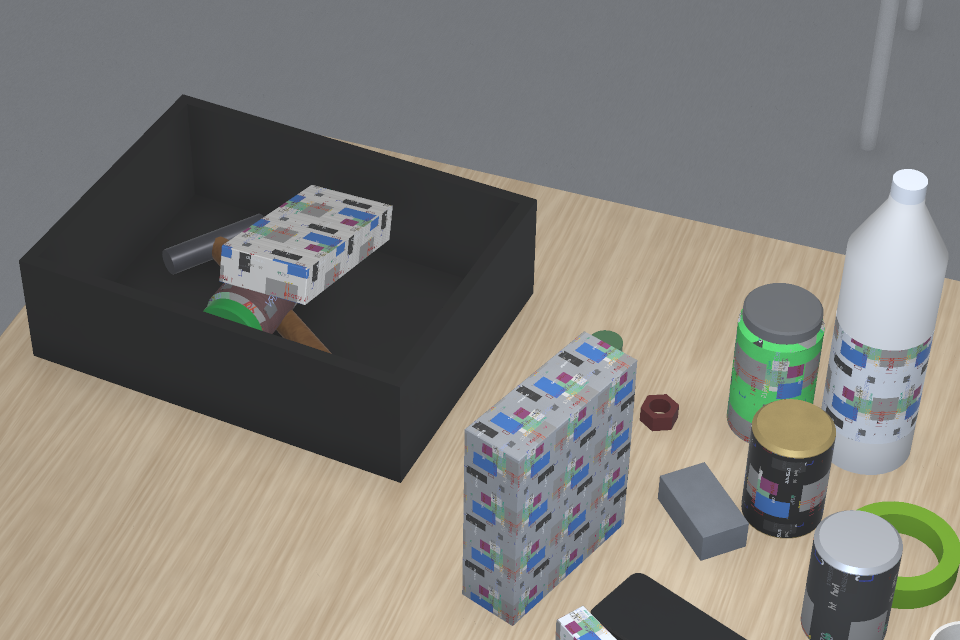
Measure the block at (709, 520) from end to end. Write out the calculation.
True size ≈ 8.9 cm
Edge pixels: (676, 471), (730, 550)
Size in the image = √((730 - 676)² + (550 - 471)²) = 96 px
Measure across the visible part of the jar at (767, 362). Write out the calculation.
True size ≈ 7.8 cm
Edge pixels: (733, 358), (818, 369)
Size in the image = √((818 - 733)² + (369 - 358)²) = 86 px
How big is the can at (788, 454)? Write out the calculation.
True size ≈ 12.6 cm
Edge pixels: (775, 537), (798, 400)
Size in the image = √((798 - 775)² + (537 - 400)²) = 139 px
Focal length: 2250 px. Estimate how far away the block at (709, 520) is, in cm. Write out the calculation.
Distance from the camera = focal length × true size / size in the image = 2250 × 8.9 / 96 = 208.6 cm
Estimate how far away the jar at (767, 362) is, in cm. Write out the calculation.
Distance from the camera = focal length × true size / size in the image = 2250 × 7.8 / 86 = 204.1 cm
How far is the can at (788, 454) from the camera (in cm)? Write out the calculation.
Distance from the camera = focal length × true size / size in the image = 2250 × 12.6 / 139 = 204.0 cm
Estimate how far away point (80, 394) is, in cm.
215.2
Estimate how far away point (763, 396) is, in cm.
206.3
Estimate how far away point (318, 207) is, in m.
2.20
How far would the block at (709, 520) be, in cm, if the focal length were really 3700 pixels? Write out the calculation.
Distance from the camera = focal length × true size / size in the image = 3700 × 8.9 / 96 = 343.0 cm
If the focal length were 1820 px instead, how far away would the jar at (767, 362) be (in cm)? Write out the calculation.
Distance from the camera = focal length × true size / size in the image = 1820 × 7.8 / 86 = 165.1 cm
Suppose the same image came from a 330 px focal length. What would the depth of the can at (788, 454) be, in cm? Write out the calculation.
Distance from the camera = focal length × true size / size in the image = 330 × 12.6 / 139 = 29.9 cm
